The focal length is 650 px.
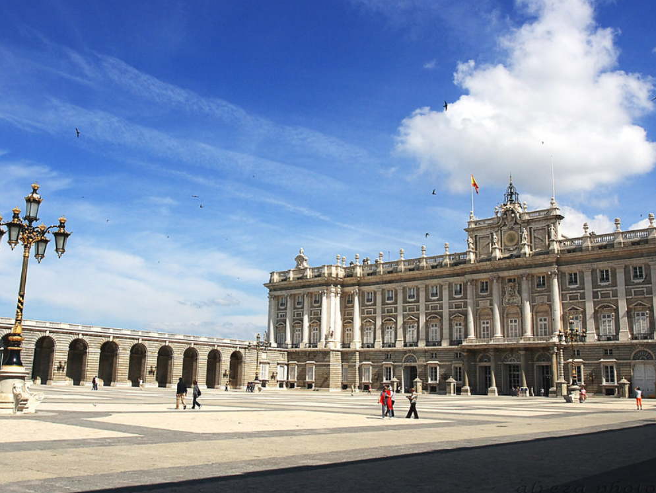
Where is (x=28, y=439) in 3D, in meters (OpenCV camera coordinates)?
(-6.77, 4.36, 14.85)

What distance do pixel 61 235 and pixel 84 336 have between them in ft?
141

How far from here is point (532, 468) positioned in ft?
39.0

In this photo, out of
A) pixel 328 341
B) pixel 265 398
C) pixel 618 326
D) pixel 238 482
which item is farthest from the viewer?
pixel 328 341

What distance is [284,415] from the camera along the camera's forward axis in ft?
85.0

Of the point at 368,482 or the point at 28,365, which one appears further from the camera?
the point at 28,365

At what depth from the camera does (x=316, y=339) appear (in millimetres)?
76612

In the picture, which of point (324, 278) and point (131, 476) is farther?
point (324, 278)

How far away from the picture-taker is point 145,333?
68573mm

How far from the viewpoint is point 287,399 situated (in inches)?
1787

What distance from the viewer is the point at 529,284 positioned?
6256 cm

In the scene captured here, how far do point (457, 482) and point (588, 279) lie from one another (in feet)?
176

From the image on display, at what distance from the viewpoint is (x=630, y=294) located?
57014mm

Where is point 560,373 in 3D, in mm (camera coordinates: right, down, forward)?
(20834, 11365, 57755)

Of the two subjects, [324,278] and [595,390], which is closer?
[595,390]

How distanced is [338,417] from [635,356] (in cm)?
4018

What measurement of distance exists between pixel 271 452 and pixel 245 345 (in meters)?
63.0

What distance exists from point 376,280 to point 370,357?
861 centimetres

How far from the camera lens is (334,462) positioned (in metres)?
12.3

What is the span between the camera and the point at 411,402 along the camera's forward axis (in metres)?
26.1

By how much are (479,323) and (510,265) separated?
6888 millimetres

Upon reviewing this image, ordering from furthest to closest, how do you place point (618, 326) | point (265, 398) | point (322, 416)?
point (618, 326) → point (265, 398) → point (322, 416)

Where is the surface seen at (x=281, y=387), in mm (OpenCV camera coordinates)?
(-5455, 16420, 75988)
